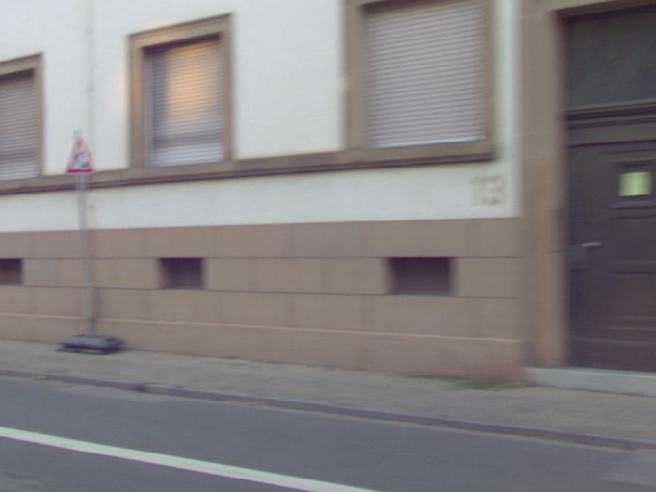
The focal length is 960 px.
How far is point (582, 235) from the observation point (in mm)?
10316

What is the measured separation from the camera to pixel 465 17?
35.5 ft

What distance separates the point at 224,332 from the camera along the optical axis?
39.9 feet

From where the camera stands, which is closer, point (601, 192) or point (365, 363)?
point (601, 192)

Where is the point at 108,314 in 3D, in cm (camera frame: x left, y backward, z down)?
(306, -1317, 94)

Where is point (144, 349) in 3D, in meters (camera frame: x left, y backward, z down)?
(2.48, -12.80, 1.37)

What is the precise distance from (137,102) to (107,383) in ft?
13.7

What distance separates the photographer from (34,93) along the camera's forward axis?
1422 cm

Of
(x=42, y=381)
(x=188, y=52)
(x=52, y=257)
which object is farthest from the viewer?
(x=52, y=257)

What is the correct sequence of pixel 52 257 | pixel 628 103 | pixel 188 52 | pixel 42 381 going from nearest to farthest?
pixel 628 103 → pixel 42 381 → pixel 188 52 → pixel 52 257

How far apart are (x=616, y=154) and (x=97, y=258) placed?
6807mm

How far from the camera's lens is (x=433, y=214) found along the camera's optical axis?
10.8 m

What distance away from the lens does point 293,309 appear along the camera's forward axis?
1166 centimetres

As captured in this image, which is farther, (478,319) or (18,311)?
(18,311)

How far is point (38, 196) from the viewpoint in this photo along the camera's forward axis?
45.5 ft

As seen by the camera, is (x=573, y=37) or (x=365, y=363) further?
(x=365, y=363)

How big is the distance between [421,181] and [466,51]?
4.67 feet

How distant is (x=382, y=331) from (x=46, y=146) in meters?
5.91

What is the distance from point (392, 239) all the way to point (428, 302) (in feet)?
2.57

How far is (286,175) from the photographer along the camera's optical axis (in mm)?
11675

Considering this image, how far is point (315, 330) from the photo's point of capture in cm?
1146

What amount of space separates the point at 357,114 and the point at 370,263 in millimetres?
1665

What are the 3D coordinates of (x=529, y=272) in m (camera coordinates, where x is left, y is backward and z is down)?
(-1.95, -10.24, 0.26)
